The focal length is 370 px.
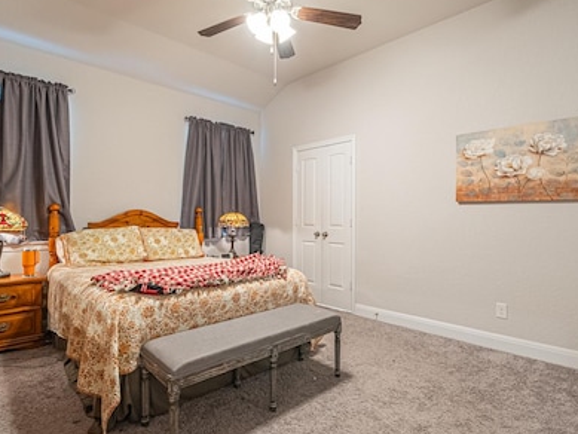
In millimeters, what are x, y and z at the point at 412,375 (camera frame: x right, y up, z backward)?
(892, -1137, -2582)

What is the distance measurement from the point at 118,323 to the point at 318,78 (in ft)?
12.3

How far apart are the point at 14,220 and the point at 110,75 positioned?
6.20 feet

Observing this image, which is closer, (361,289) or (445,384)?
(445,384)

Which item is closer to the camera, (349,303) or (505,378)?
(505,378)

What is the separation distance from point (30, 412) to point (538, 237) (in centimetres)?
366

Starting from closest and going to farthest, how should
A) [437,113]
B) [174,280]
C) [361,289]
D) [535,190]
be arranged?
[174,280] < [535,190] < [437,113] < [361,289]

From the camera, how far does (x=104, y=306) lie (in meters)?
2.09

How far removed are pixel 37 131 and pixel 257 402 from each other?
10.6 feet

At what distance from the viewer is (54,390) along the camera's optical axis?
242 centimetres

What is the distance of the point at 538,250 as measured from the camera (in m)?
2.83

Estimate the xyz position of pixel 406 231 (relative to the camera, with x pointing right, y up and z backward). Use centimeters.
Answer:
(121, -15, -370)

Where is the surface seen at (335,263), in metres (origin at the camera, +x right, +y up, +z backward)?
(0.57, -0.57, -4.41)

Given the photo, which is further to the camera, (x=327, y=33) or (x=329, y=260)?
(x=329, y=260)

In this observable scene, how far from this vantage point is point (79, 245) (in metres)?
3.47

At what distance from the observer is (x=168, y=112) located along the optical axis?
4576mm

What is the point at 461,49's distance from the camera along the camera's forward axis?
3.30m

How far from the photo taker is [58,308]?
284 centimetres

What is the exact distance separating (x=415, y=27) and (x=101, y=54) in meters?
3.15

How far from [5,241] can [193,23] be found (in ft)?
8.78

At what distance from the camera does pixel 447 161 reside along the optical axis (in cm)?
337

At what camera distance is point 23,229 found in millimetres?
3223

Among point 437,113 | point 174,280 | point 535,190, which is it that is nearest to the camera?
point 174,280
